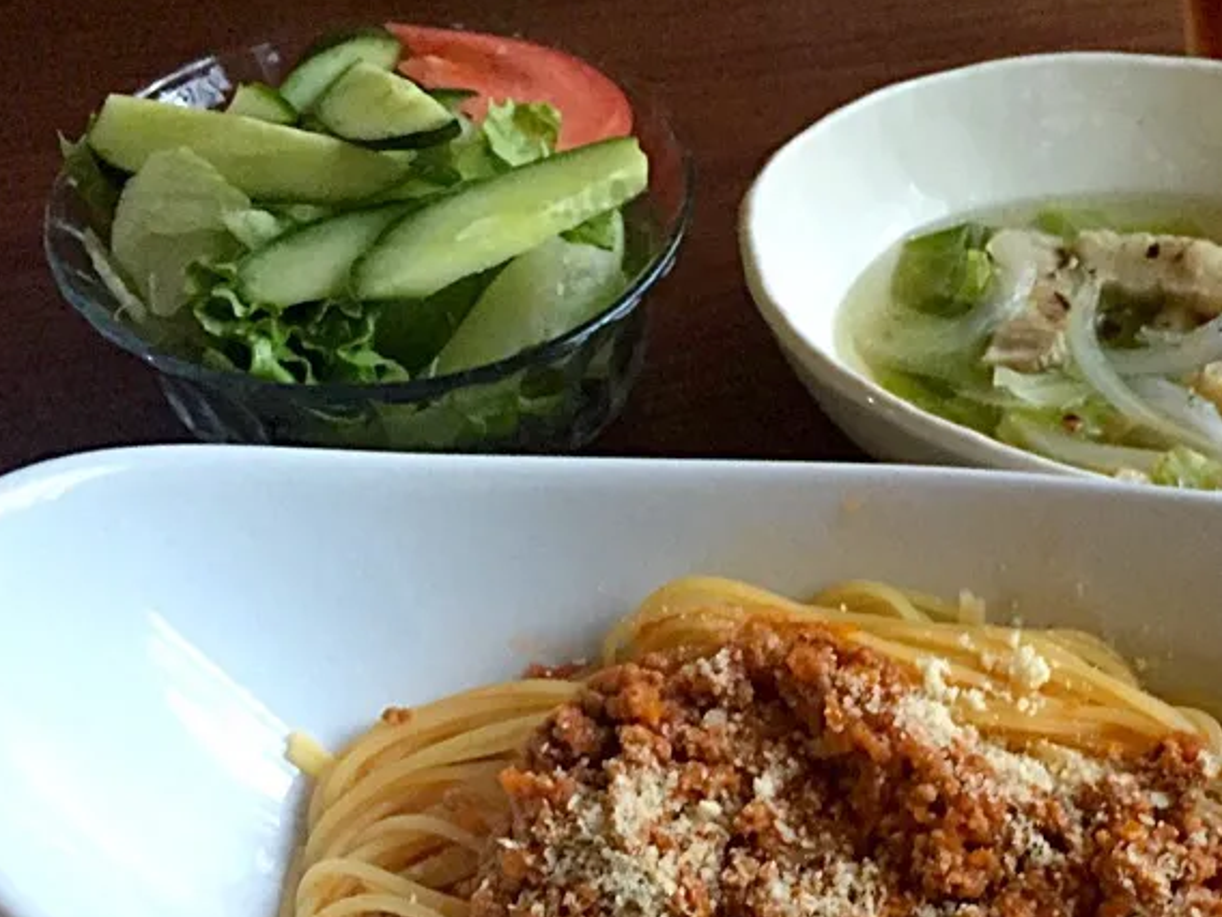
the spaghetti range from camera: 368 mm
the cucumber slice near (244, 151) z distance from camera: 417 mm
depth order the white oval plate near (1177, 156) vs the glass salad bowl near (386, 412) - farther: the white oval plate
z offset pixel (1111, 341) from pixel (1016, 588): 75 mm
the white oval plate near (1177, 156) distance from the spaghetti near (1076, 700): 156 mm
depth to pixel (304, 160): 417 mm
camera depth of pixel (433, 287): 402 mm
